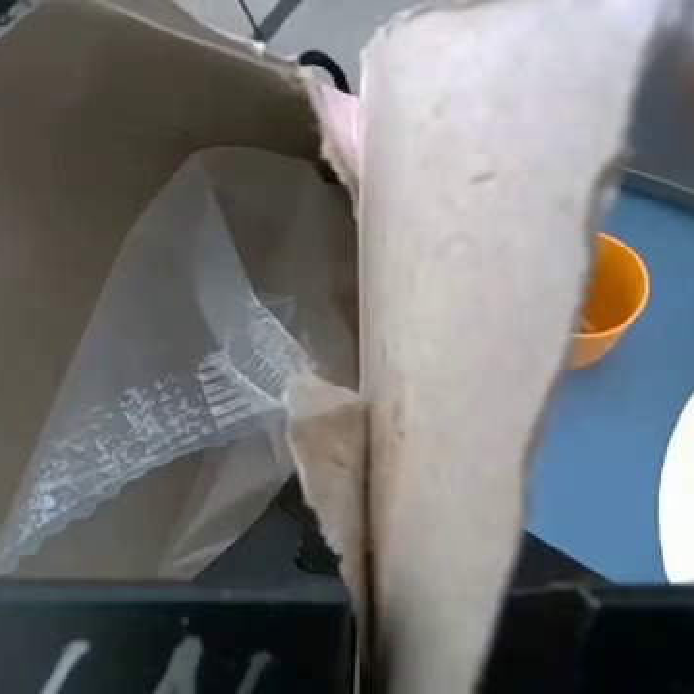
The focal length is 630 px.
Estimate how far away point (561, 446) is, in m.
0.476
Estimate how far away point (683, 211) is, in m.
0.516
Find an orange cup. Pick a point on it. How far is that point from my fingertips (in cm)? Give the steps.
Where the fingertips would meet: pixel (359, 462), depth ~ 11.0 cm
Orange cup: pixel (615, 299), depth ~ 44.1 cm
Ahead = object depth - fingertip depth = 44.1 - 11.0 = 33.1 cm
Right of the fingertips ~ 21.3 cm
Down from the fingertips ~ -5.7 cm
Straight-line distance = sqrt(ahead**2 + right**2 + down**2) = sqrt(33.1**2 + 21.3**2 + (-5.7)**2) = 39.8 cm
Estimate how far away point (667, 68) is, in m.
0.411
